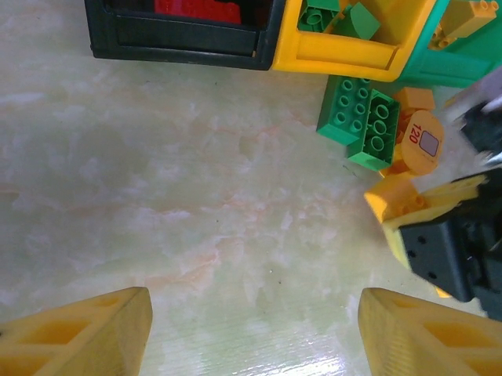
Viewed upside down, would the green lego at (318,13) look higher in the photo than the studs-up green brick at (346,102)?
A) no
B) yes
A

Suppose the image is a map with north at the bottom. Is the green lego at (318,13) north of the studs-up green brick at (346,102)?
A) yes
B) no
B

